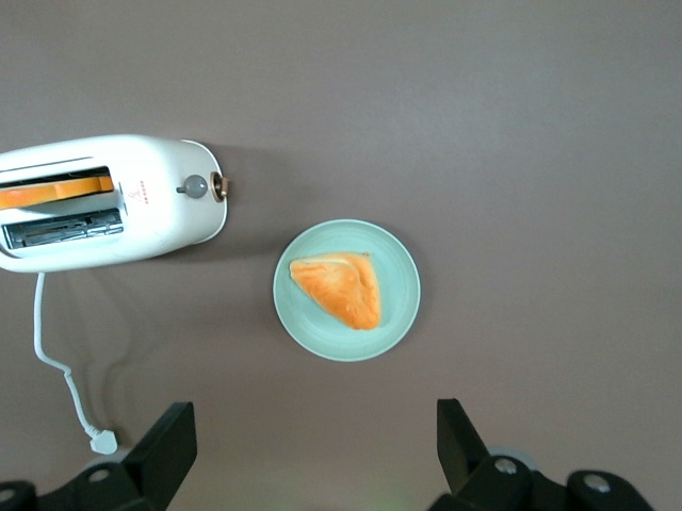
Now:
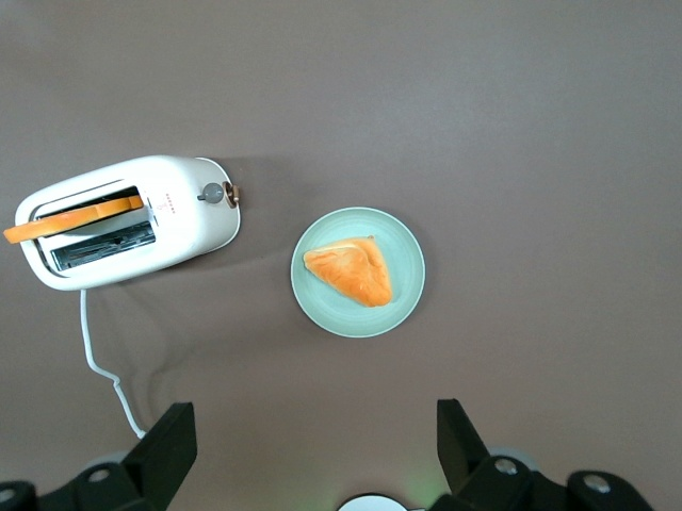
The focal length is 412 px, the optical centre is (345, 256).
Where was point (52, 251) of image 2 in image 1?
[4, 226]
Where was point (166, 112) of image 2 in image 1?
[160, 85]
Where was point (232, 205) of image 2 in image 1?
[219, 199]
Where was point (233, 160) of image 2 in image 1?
[228, 148]
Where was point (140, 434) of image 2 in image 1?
[88, 429]
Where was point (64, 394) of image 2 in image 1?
[10, 377]
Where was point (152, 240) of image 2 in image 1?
[120, 229]
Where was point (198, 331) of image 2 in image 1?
[166, 329]
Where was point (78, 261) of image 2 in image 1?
[36, 239]
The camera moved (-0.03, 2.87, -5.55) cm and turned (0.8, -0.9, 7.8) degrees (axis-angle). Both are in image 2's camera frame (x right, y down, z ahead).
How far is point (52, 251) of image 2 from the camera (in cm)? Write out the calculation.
In image 1: (4, 226)
Lens distortion: small
With the camera's turn undone = (4, 226) rotated by (-0.8, 0.9, -7.8) degrees = (14, 278)
Parallax in x = 14 - 52 = -38 px
Pixels from centre = 14 - 345 = -331 px
Depth = (focal length * move right - pixels from centre * move ahead) / parallax = (412 * (-0.03) - (-331) * (-5.55)) / (-38) = (-12.36 - 1837.05) / (-38) = -1849.41 / (-38) = 48.7 cm
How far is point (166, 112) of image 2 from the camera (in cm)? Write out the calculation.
In image 1: (160, 85)
Lens distortion: small
With the camera's turn undone = (160, 85) rotated by (-0.8, 0.9, -7.8) degrees = (148, 119)
Parallax in x = 148 - 166 = -18 px
Pixels from centre = 148 - 345 = -197 px
Depth = (focal length * move right - pixels from centre * move ahead) / parallax = (412 * (-0.03) - (-197) * (-5.55)) / (-18) = (-12.36 - 1093.35) / (-18) = -1105.71 / (-18) = 61.4 cm
